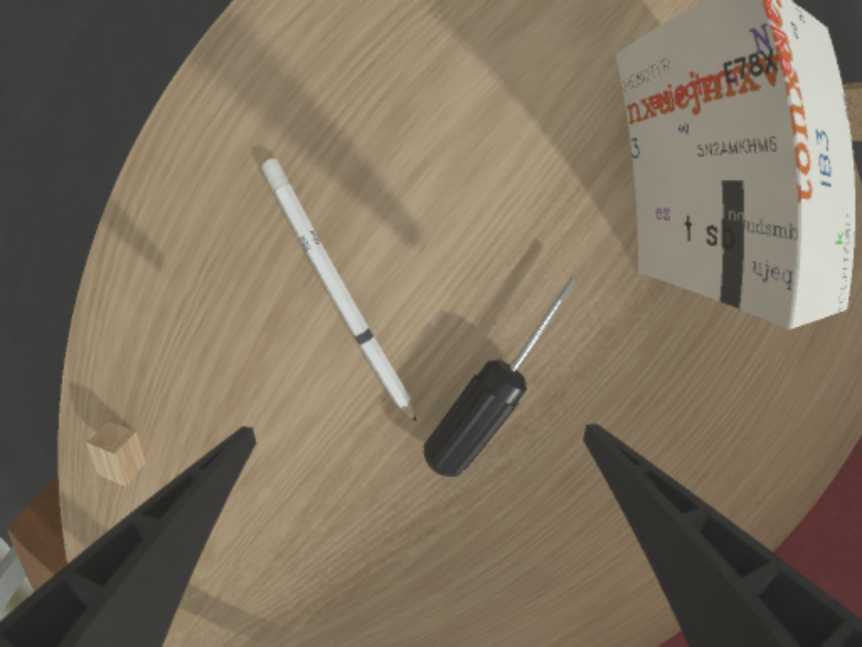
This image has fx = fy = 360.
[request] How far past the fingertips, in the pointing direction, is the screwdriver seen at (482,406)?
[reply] approximately 2.9 centimeters
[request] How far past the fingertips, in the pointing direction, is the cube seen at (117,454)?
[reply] approximately 2.3 centimeters
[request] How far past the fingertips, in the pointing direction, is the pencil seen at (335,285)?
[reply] approximately 4.0 centimeters
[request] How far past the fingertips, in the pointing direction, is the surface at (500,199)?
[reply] approximately 4.8 centimeters
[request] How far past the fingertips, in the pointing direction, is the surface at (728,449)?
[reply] approximately 5.6 centimeters
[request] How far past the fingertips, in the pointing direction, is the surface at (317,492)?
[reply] approximately 4.9 centimeters
